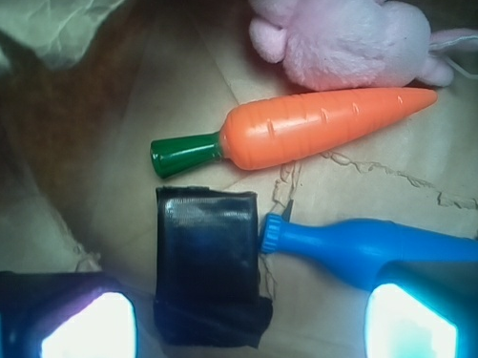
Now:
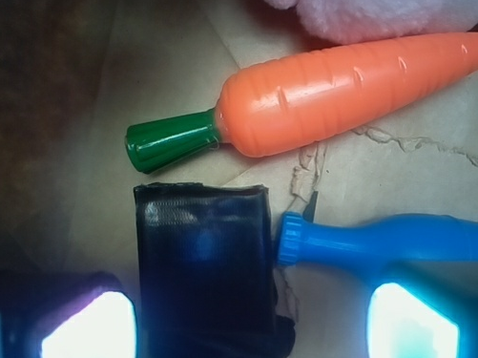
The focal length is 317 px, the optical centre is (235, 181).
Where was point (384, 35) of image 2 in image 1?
[344, 86]
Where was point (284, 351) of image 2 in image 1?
[263, 326]
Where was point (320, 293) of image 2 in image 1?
[293, 280]
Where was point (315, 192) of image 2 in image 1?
[291, 200]
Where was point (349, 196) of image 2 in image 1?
[317, 204]
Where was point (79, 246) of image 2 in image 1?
[98, 237]
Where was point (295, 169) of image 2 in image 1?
[276, 181]
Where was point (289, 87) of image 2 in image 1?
[275, 120]
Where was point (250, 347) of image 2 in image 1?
[236, 321]
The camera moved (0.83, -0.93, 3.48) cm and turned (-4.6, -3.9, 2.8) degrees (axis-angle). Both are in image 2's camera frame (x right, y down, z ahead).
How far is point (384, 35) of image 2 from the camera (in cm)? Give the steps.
Match in image 1: (344, 86)
Lens distortion: too large to triangulate
Depth by eye ≈ 9.5 cm
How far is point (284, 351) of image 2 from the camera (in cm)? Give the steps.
Match in image 1: (263, 326)
Lens distortion: small
With the camera's turn undone = (263, 326) rotated by (4.6, 3.9, -2.8) degrees = (290, 295)
Parallax in y = 295 - 351 = -56 px
Pixels from centre = 295 - 181 = 114 px
Depth = (focal length · move down - pixels from centre · move ahead) / parallax = (317 · (-0.93) - 114 · 3.48) / (-56) = (-294.81 - 396.72) / (-56) = -691.53 / (-56) = 12.3 cm
